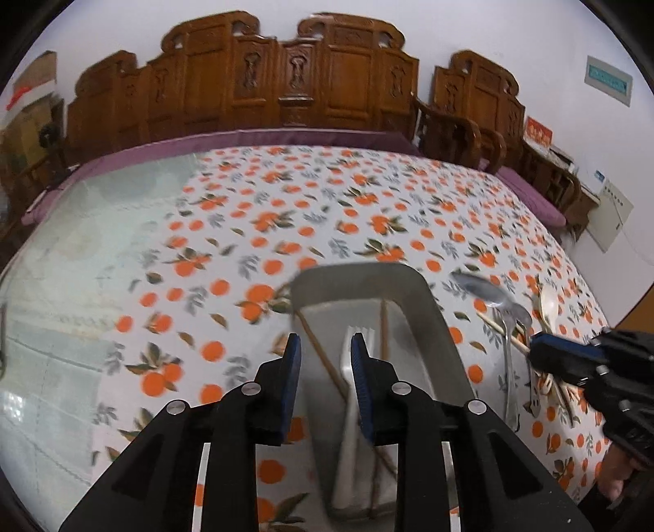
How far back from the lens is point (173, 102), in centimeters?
84.4 cm, roughly.
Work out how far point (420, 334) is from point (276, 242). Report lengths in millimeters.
I'd say 200 mm.
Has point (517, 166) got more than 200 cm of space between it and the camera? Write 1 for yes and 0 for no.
0
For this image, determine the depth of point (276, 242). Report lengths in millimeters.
309 mm.
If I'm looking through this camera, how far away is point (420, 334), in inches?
8.8 in, roughly.
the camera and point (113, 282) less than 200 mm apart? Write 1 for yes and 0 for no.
0
